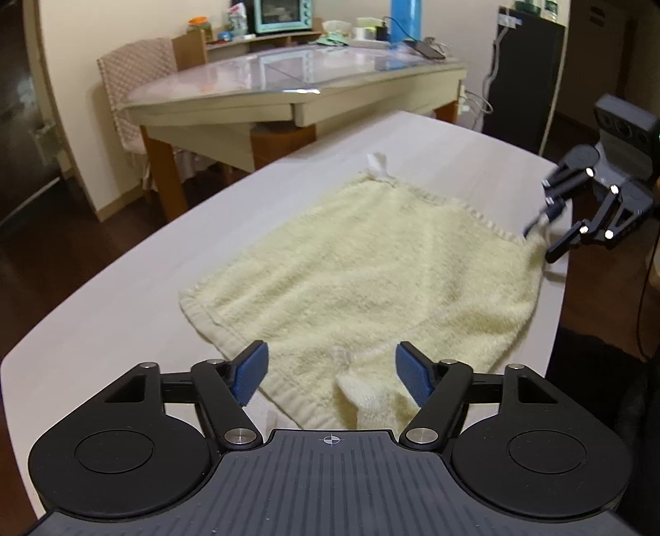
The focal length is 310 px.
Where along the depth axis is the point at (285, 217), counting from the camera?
I'd estimate 31.8 cm.

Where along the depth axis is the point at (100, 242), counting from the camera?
I'd estimate 131.3 cm.

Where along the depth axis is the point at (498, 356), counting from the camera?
I'd estimate 19.7 cm.

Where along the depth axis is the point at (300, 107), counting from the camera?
I'd estimate 41.7 cm.

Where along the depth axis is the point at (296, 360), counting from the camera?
I'd estimate 20.3 cm.

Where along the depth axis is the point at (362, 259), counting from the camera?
I'd estimate 26.4 cm.

